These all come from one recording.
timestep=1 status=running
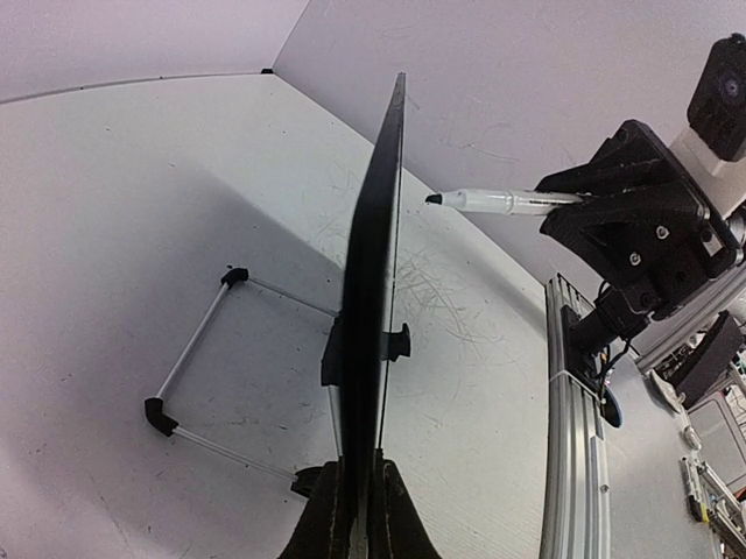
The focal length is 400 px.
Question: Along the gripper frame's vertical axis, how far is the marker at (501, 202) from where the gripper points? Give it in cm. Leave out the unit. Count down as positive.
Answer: -5.0

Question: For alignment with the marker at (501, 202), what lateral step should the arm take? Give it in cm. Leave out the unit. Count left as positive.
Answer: -5.1

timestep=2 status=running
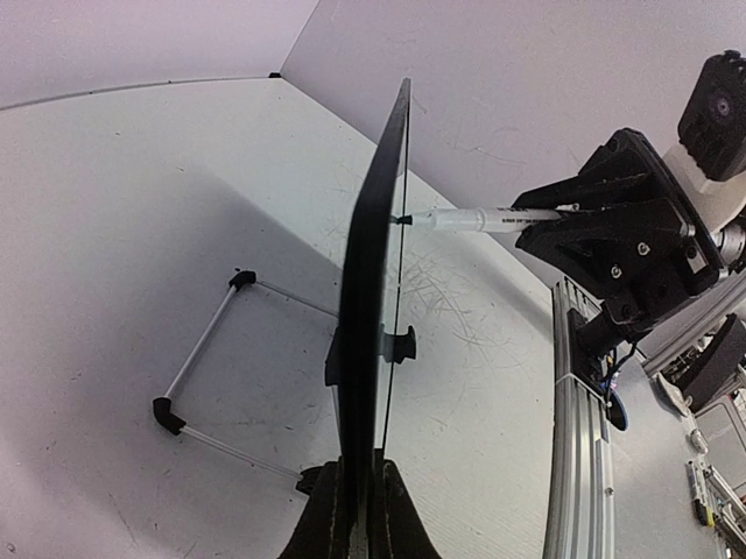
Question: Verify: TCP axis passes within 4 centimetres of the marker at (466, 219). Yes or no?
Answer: no

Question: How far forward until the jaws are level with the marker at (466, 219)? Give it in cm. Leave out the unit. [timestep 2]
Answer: 8.4

